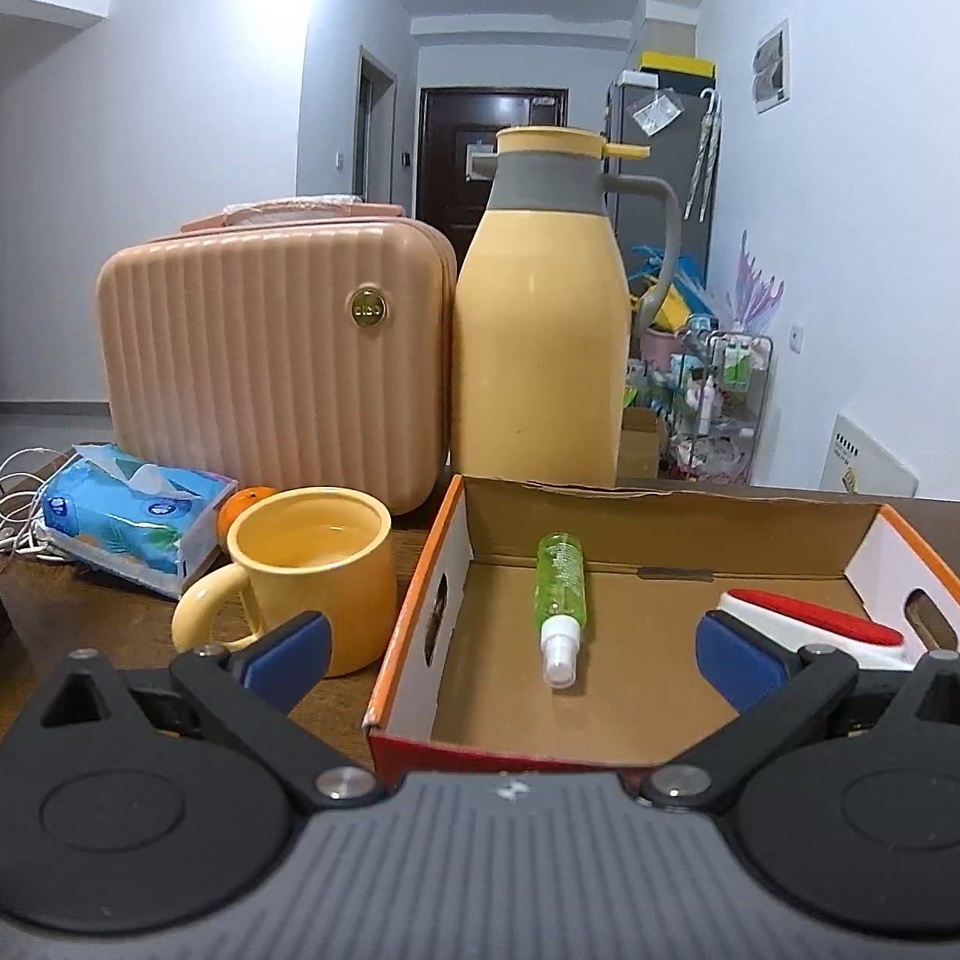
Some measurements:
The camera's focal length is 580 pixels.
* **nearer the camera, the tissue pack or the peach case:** tissue pack
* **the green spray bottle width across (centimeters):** 3.1
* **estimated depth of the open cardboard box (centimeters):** 39.3
